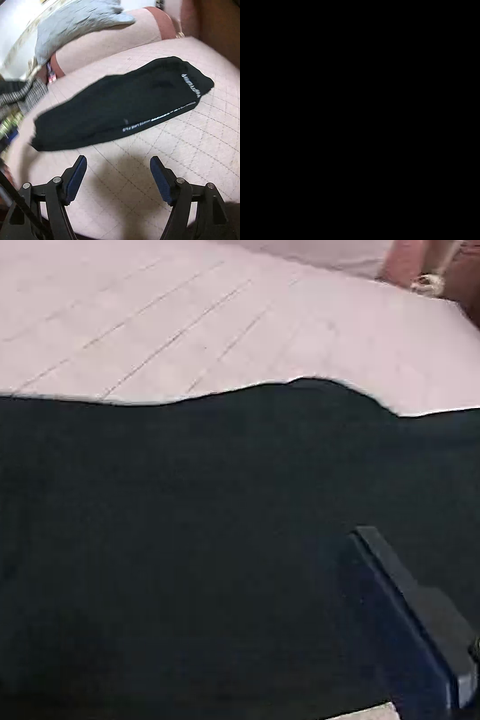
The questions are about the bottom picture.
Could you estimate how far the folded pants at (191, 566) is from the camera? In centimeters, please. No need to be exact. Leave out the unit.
24
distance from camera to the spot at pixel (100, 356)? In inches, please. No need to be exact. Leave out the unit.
13
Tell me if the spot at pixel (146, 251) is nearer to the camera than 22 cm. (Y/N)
N
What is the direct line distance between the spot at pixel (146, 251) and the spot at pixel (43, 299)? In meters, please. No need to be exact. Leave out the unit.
0.16
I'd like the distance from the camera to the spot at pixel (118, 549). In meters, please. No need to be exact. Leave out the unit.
0.23
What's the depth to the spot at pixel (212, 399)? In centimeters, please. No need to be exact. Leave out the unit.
34
